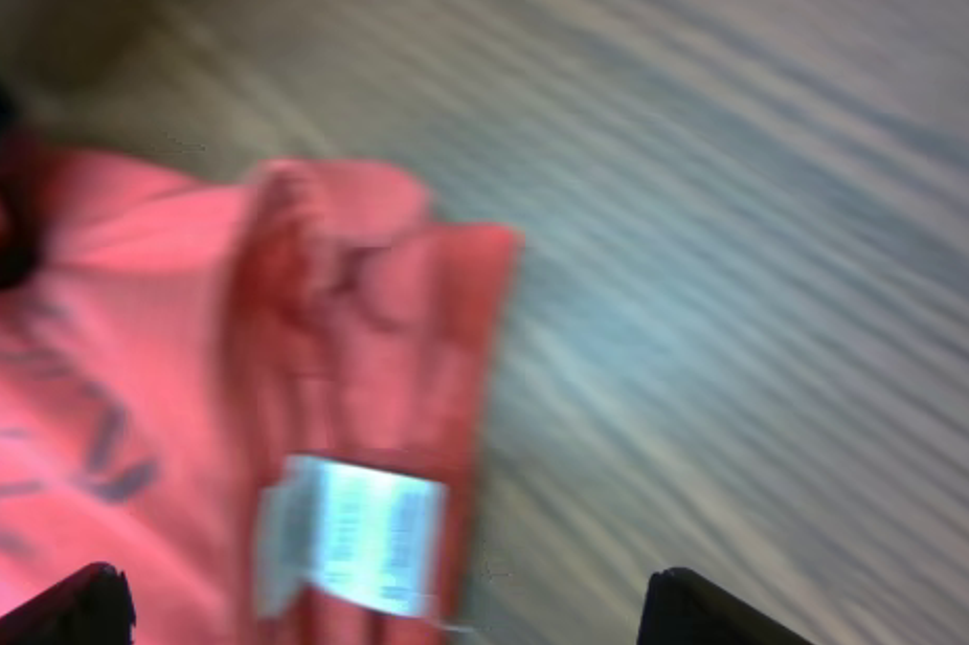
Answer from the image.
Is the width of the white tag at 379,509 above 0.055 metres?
No
